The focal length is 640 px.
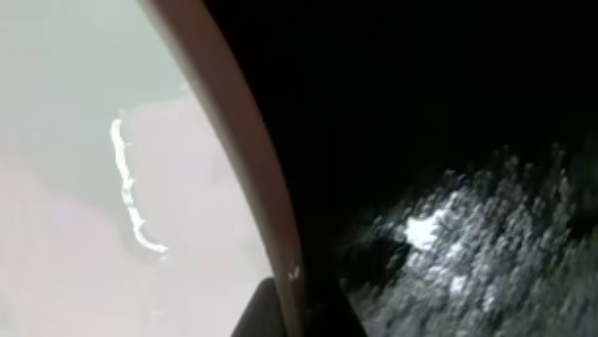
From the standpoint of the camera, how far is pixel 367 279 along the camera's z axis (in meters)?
0.114

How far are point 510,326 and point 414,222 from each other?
25 millimetres

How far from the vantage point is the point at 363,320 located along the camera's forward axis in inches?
4.71

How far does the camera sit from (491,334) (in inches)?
4.43

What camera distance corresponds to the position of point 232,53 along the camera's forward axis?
98 millimetres

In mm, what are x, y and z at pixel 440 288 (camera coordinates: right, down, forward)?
(24, 20, 110)

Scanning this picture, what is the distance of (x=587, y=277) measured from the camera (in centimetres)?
10.0

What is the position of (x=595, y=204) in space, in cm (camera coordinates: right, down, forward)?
(4.3, 0.5, 9.3)

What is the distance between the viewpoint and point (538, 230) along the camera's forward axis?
3.87 inches

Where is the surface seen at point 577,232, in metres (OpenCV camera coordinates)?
(0.041, 0.009, 0.096)

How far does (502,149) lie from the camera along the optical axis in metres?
0.093

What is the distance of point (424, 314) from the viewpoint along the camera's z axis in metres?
0.115

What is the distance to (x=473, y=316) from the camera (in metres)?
0.112
